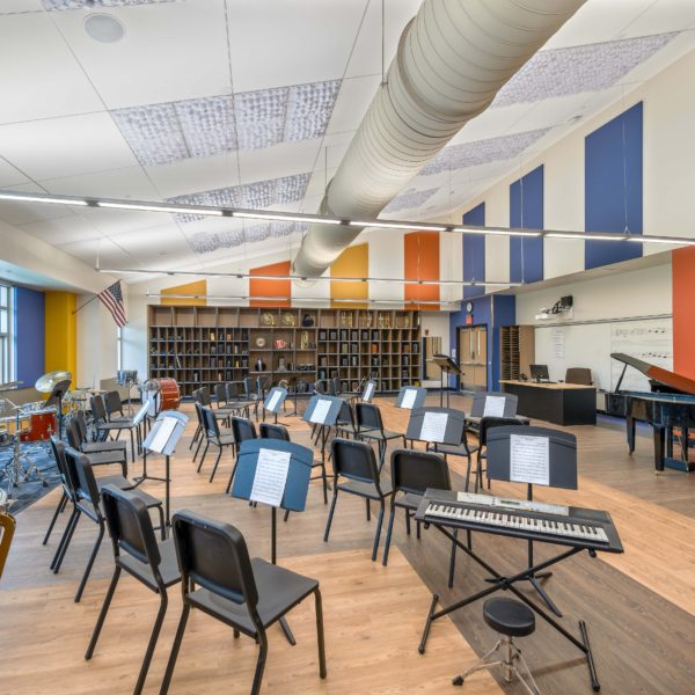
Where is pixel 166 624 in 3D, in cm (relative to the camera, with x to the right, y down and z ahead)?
(-98, 149, 231)

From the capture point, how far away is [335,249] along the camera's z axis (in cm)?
774

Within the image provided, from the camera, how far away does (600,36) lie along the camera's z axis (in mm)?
5086

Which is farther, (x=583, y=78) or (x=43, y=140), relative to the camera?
(x=583, y=78)

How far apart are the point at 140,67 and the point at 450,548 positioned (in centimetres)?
417

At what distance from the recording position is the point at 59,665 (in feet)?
6.67

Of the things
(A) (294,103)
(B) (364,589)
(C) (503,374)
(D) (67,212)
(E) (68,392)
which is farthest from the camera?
(C) (503,374)

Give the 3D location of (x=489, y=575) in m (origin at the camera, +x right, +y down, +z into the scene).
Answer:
(0.93, 1.50, 2.82)

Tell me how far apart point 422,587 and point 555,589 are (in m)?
0.83

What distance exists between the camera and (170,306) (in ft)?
38.9

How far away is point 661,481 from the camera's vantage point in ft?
15.4

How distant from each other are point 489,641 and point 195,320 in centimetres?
1130

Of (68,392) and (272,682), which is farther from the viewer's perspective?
(68,392)

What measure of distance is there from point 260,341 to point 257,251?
254 cm

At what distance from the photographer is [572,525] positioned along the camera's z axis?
190cm

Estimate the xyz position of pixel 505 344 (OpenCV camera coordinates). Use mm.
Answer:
(4220, -77, 11453)

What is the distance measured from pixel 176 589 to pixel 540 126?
885cm

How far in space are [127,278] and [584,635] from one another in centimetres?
1158

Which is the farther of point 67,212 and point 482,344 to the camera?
point 482,344

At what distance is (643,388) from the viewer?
7973mm

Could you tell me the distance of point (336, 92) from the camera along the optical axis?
13.6 ft

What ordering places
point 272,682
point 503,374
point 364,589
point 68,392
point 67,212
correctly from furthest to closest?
point 503,374, point 68,392, point 67,212, point 364,589, point 272,682

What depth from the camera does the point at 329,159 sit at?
5.87 meters
